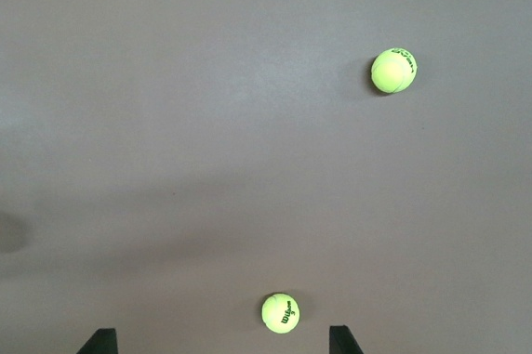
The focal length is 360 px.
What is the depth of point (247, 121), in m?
0.61
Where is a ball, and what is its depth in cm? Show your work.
Pixel: (395, 65)
Edge pixels: (379, 55), (408, 84)
Size in the image = √((408 − 379)² + (84 − 55)²) = 41 px
Real size ≈ 6.6 cm
Depth = focal length × real size / size in the image = 360 × 6.6 / 41 = 58.0 cm
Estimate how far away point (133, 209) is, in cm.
63.7
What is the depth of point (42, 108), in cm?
59.4
